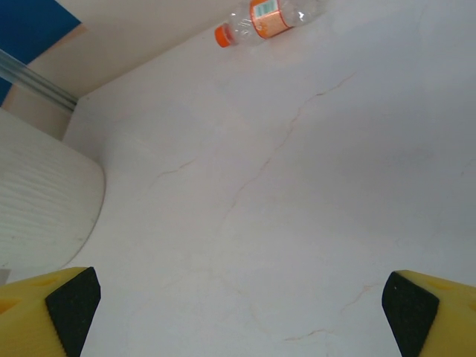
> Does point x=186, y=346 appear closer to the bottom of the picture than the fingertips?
Yes.
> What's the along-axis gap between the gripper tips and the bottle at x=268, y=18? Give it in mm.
The bottle at x=268, y=18 is 362 millimetres ahead.
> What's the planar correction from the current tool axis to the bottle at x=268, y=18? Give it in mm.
To line the gripper up with the bottle at x=268, y=18 in its own frame, it should move 36 millimetres to the right and 88 millimetres up.
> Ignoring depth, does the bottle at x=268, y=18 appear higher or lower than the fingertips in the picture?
The bottle at x=268, y=18 is higher in the picture.
